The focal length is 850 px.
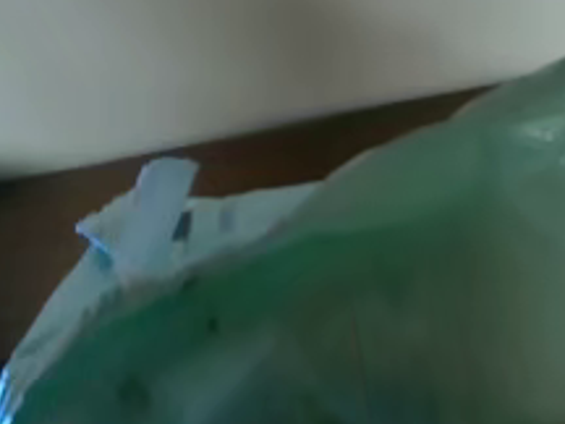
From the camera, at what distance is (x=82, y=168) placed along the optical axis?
29.7cm

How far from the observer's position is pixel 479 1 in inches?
9.52

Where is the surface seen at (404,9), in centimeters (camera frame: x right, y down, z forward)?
(3.5, -5.7, 23.9)

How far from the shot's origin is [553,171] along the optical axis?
7.5cm

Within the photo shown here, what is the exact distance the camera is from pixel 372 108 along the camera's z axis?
298 mm

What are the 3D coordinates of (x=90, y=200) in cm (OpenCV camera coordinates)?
(-6.5, -0.4, 29.5)

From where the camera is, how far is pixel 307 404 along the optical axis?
0.071 meters

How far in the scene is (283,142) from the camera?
301 mm

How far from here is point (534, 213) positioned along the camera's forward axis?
75 mm

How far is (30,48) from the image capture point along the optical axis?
21.8 cm

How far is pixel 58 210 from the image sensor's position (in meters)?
0.294
